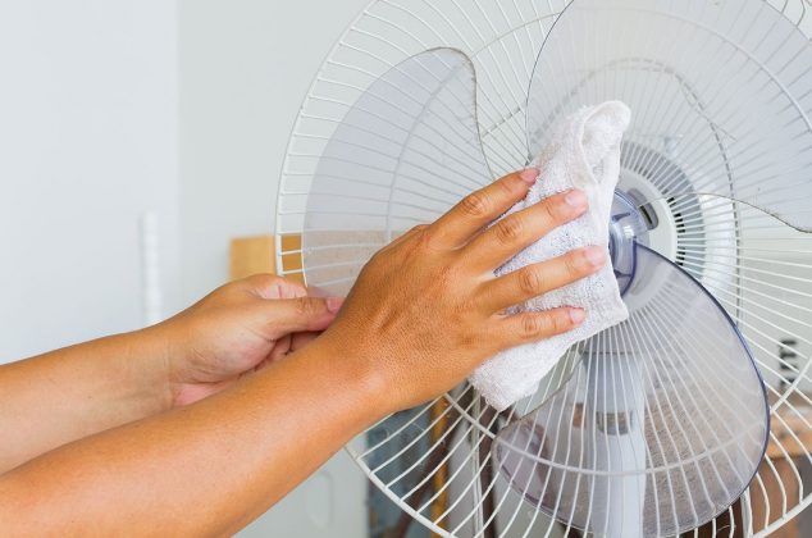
**Question:** If you measured from the camera, how much farther would the fan blade seen at (x=392, y=164) be than the white cloth seen at (x=592, y=293)? (Unit: cm) Tell me briefly.
**Answer:** 15.3 cm more distance.

**Question:** What's the 3D distance the fan center cap seen at (x=625, y=238) to the spot at pixel (x=439, y=383)? (Unit: cm) Tell me briefly.
**Answer:** Straight line: 15.6 cm.

**Question:** Now find how far the fan blade seen at (x=392, y=164) is from the white cloth seen at (x=592, y=293). (Unit: cm) Tell me briefly.
**Answer:** roughly 21.5 cm

**Question:** Guess how far the fan center cap is from the lens. (Unit: cm) Answer in a sentence.
**Answer:** The depth is 86.4 cm.

**Question:** What distance is the spot at pixel (x=439, y=383) from the camera at? (Unit: cm) Answer in a sentence.
**Answer:** It's roughly 82.2 cm from the lens.

